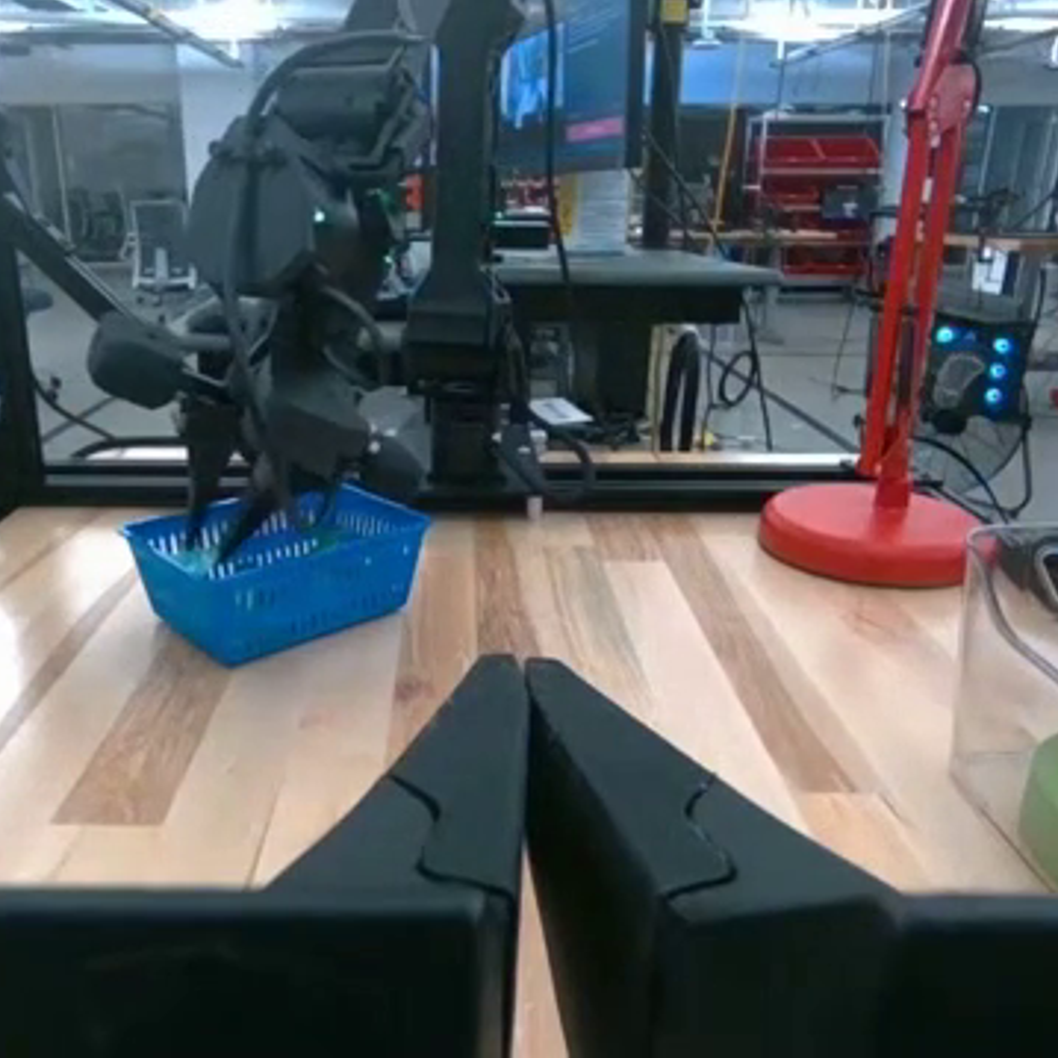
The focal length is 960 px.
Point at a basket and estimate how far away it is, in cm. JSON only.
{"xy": [316, 576], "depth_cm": 52.1}
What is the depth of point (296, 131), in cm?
48.4
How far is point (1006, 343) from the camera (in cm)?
365.3
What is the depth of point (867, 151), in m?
4.054
